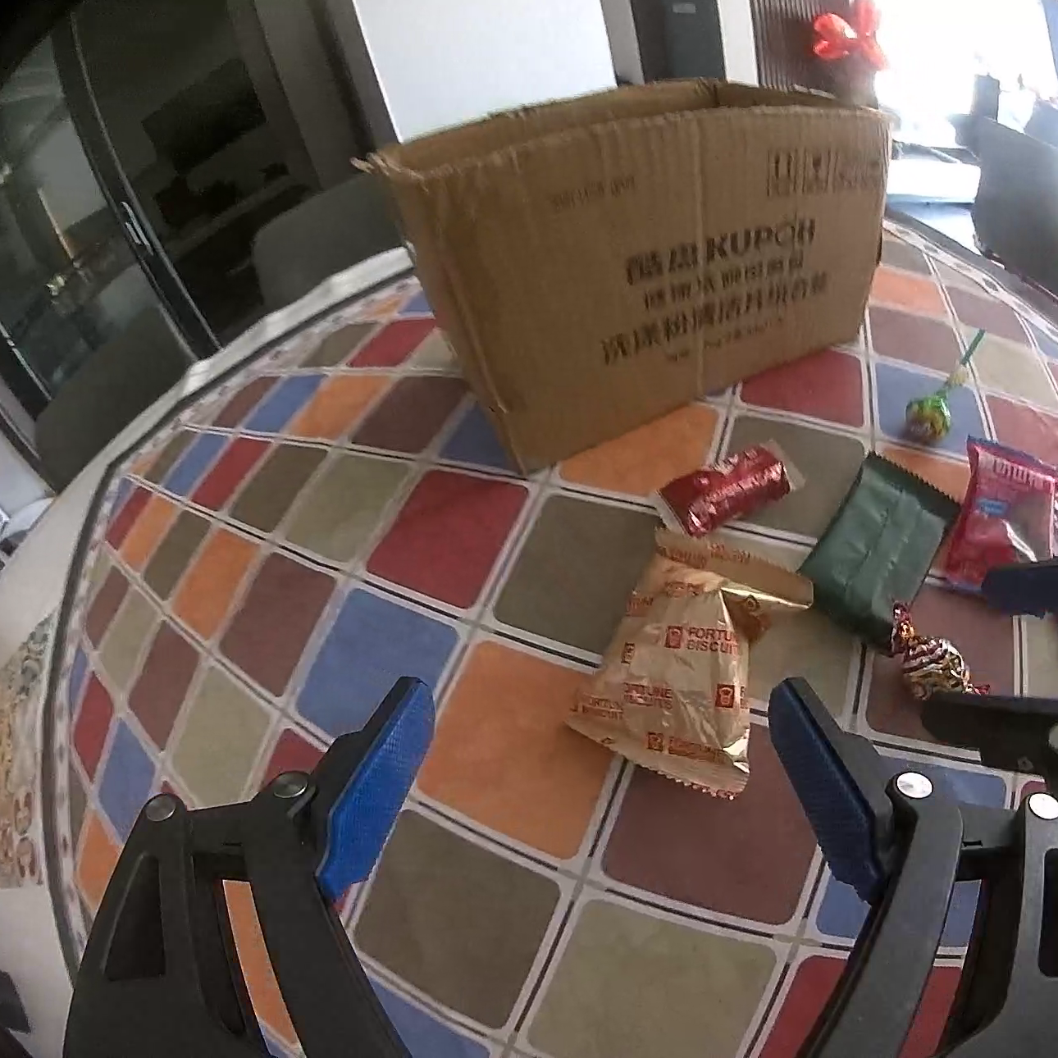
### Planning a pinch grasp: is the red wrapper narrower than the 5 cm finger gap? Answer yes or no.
yes

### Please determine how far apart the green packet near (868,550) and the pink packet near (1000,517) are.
7.0 cm

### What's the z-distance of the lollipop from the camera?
20.0 cm

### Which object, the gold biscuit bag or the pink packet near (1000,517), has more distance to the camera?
the pink packet

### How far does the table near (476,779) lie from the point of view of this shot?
16.6 cm

